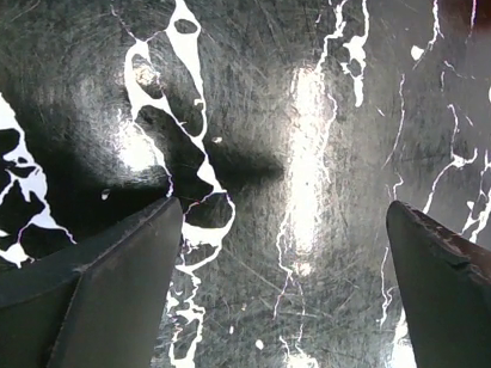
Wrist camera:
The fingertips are 0.021 metres off the work surface.
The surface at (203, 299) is 0.000 metres above the work surface.
